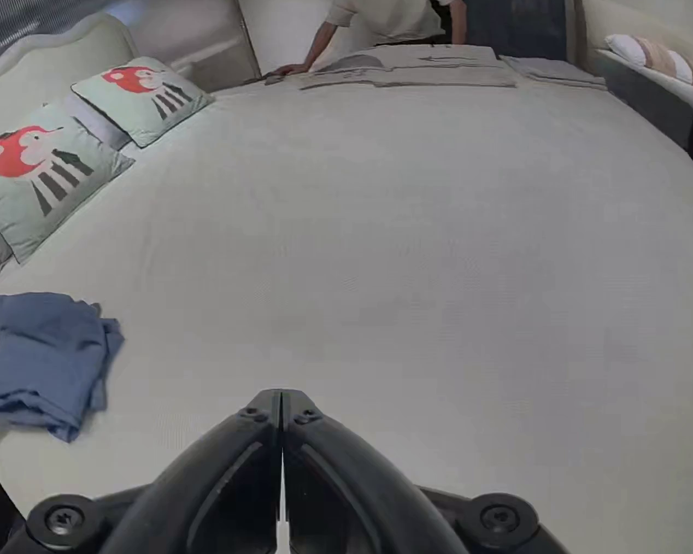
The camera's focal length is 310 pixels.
Measured from the camera, the farther of the surface at (400, 414) and the surface at (405, 104) is the surface at (405, 104).
In the comparison between the surface at (489, 389) and the surface at (379, 249), the closer to the camera is the surface at (489, 389).
Of the surface at (193, 471) and the surface at (440, 135), the camera is closer to the surface at (193, 471).
From the lens, the surface at (100, 360) is about 9.6 inches away.
